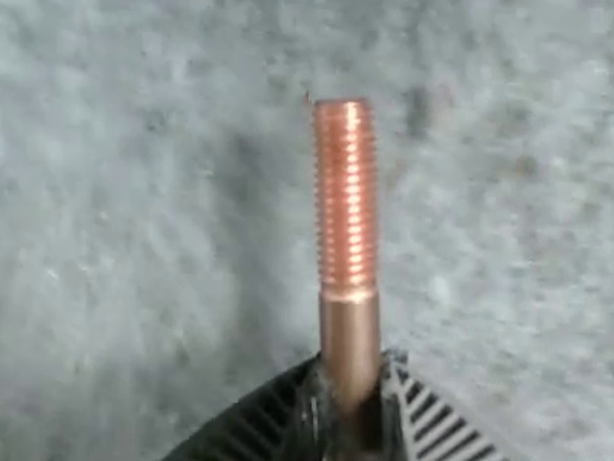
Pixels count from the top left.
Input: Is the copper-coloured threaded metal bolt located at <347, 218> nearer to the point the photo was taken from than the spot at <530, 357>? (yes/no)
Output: Yes
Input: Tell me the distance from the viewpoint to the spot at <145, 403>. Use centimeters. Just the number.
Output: 16.0
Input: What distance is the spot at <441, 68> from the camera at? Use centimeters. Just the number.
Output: 12.8
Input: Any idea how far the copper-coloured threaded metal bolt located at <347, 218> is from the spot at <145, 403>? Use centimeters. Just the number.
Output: 7.7
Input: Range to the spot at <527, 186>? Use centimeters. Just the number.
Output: 13.3
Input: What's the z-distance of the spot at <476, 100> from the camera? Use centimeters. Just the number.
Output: 12.9
